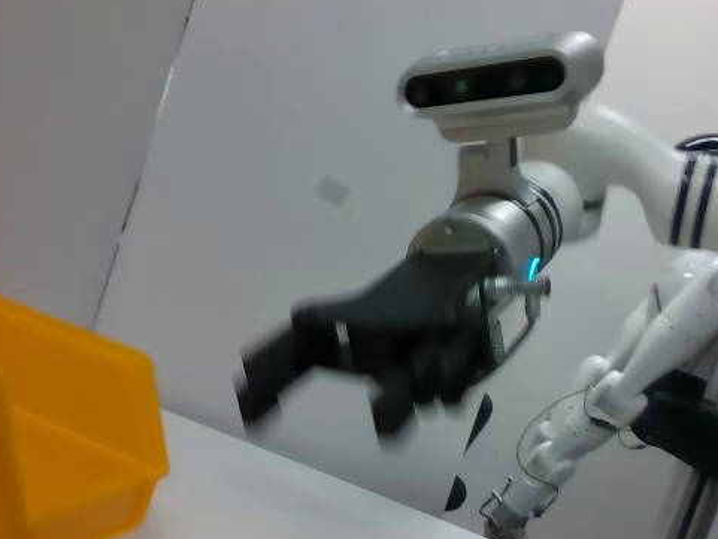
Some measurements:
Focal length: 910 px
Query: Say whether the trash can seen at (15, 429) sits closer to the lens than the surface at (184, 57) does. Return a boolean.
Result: true
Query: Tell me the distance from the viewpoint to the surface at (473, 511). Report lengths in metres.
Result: 2.538 m
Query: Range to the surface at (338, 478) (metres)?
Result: 0.859 m
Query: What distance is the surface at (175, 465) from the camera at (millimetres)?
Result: 740 mm
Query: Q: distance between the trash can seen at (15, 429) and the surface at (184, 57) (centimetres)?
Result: 58.6 cm
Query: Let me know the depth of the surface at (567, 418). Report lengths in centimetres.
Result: 201.6 cm
